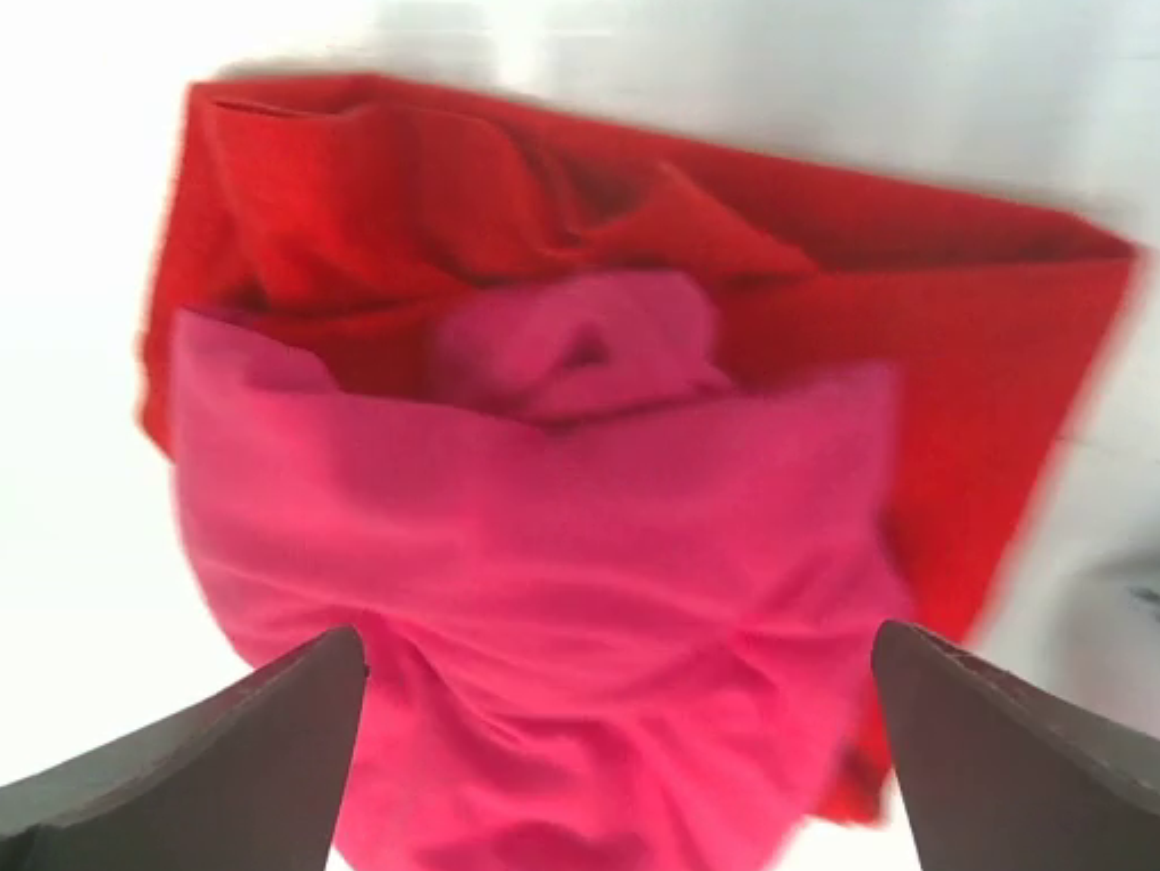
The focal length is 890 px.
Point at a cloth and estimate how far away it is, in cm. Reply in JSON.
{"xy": [614, 575], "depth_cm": 21.5}
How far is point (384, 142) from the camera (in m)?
0.187
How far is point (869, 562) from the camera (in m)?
0.236
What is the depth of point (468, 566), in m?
0.213
